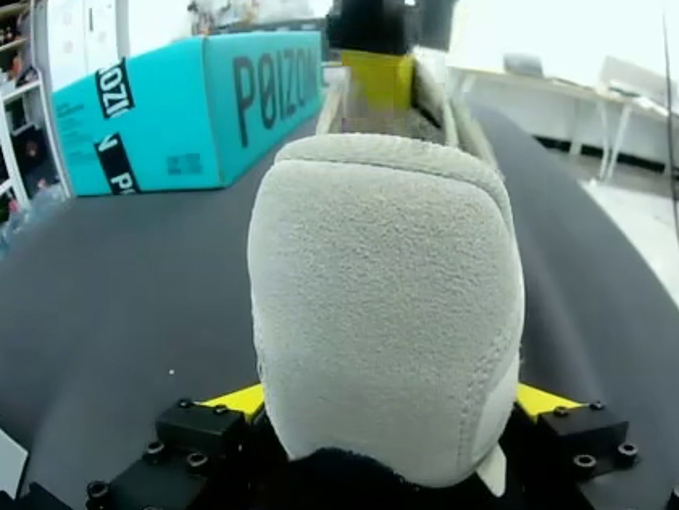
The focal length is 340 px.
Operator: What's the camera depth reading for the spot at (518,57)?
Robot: 213.0cm
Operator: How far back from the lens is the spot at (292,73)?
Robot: 46.2cm
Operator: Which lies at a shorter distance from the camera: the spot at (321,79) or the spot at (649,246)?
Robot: the spot at (321,79)
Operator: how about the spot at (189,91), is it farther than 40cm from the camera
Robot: no
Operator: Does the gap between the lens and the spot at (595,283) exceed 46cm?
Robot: no
